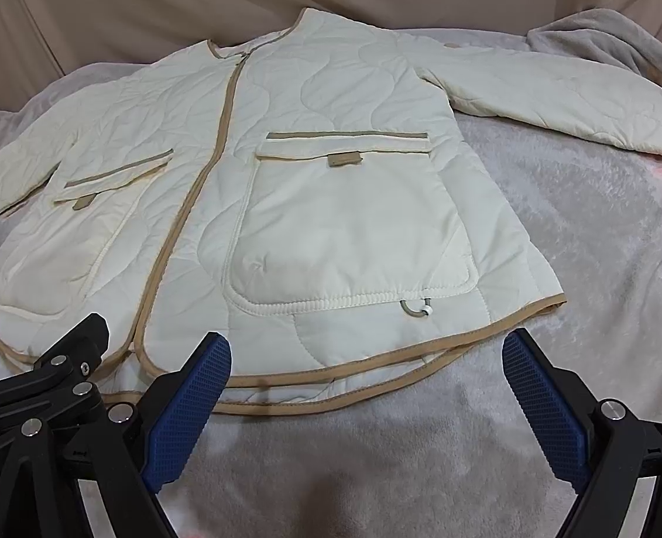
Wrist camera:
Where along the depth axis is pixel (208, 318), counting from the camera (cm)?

20 cm.

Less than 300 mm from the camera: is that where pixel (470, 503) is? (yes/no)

Yes.

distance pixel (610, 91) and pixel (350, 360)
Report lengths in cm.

48 cm.

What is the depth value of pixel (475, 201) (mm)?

246 mm.

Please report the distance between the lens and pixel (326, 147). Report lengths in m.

0.31 m.

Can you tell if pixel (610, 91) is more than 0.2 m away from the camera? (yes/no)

Yes.

